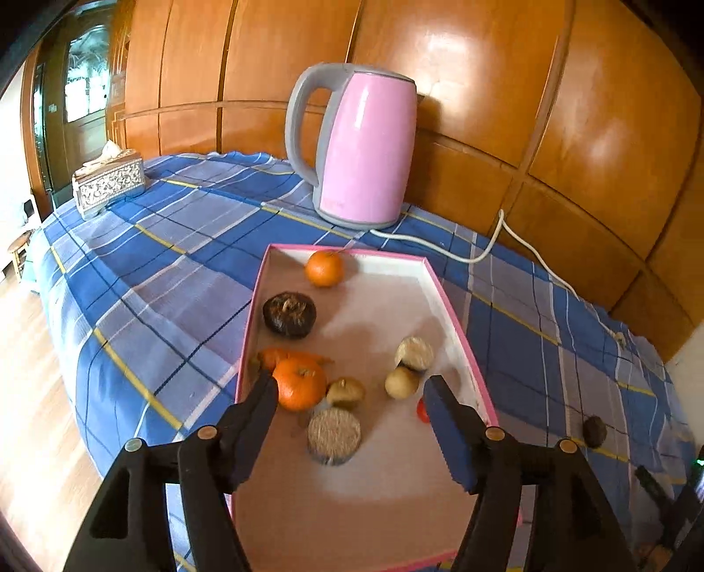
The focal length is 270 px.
If the pink kettle seen at x=357, y=179 gets picked up only if it is not farther from the camera than the dark round fruit seen at x=289, y=312, does the pink kettle seen at x=357, y=179 get picked up?
no

Would the pink kettle seen at x=357, y=179 need a longer hook than the dark round fruit seen at x=289, y=312 to pull it in to the camera?
yes

